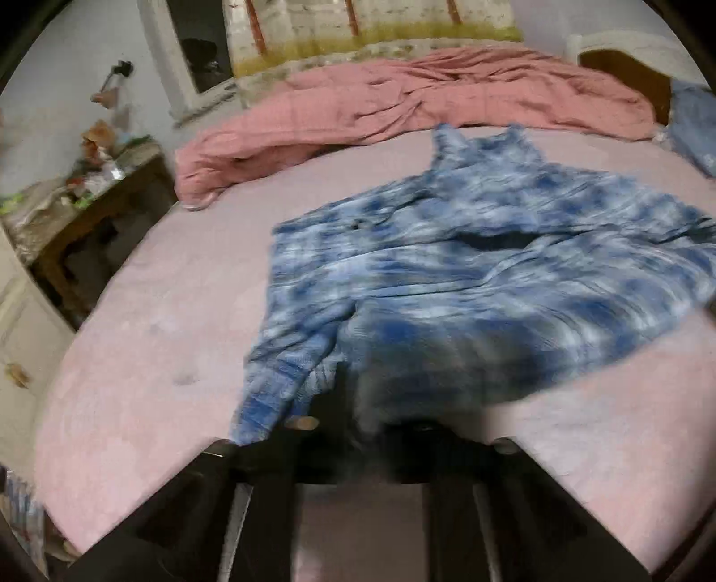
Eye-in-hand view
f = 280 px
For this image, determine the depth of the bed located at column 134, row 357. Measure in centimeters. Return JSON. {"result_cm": 22.6}
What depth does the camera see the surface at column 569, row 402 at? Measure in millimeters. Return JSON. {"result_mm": 105}
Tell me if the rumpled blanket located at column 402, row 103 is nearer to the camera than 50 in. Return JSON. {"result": true}
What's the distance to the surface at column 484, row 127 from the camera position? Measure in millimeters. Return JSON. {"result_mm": 544}
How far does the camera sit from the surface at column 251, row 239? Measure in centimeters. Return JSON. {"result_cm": 35.4}
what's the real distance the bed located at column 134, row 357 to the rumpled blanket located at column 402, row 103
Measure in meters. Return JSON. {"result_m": 0.776}
